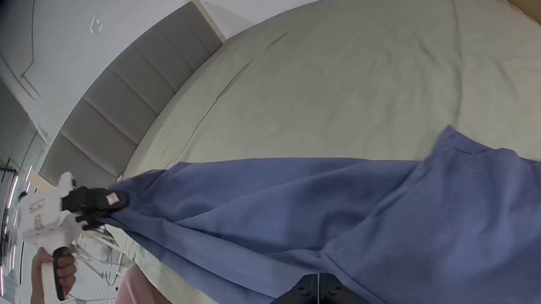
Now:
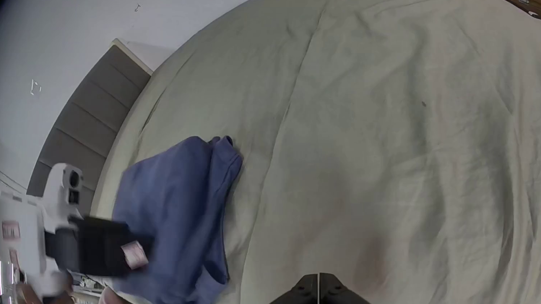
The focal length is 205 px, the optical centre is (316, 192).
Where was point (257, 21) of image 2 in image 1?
[373, 22]
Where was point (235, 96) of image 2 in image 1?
[374, 108]
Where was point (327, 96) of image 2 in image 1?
[492, 160]
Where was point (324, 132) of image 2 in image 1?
[493, 203]
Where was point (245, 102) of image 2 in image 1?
[392, 123]
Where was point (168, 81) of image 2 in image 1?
[253, 54]
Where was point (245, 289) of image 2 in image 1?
out of view
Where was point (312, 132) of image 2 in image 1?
[482, 197]
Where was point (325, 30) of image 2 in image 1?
[469, 69]
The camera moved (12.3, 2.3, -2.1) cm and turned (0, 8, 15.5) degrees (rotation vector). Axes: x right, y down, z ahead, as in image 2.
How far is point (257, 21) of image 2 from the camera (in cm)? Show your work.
Same point in image 1: (373, 22)
Lens distortion: too large to triangulate
Depth: about 39.4 cm
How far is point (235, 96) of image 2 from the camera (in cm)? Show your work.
Same point in image 1: (374, 108)
Lens distortion: too large to triangulate
Depth: about 25.7 cm
